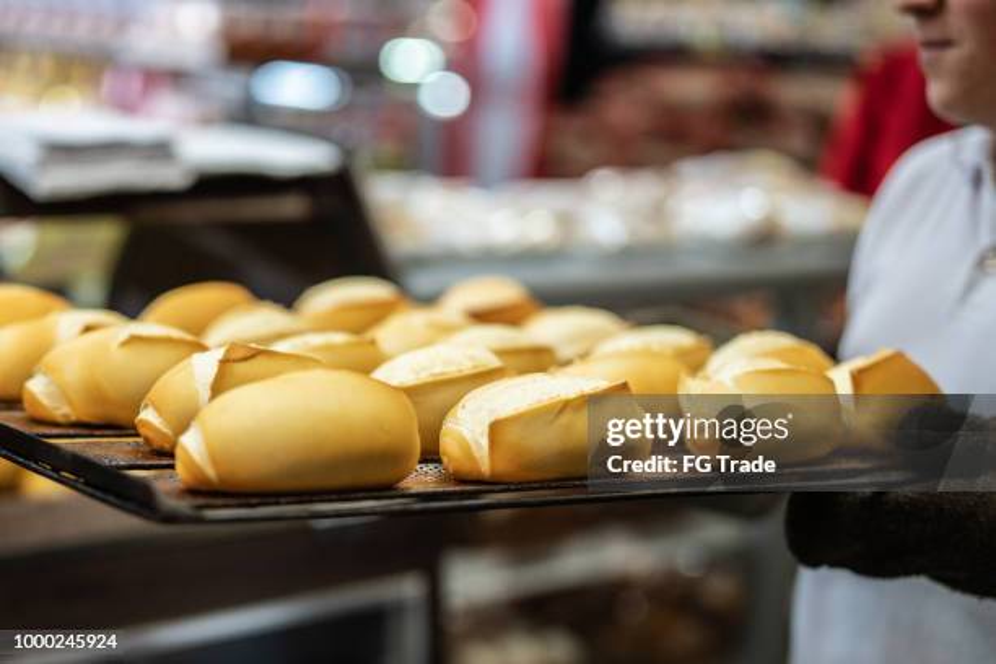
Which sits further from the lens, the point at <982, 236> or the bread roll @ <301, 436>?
the point at <982, 236>

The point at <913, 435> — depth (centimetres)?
101.6 cm

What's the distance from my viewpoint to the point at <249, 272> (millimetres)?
1473 mm

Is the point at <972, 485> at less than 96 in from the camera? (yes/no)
yes

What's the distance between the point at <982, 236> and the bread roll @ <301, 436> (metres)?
0.493 m

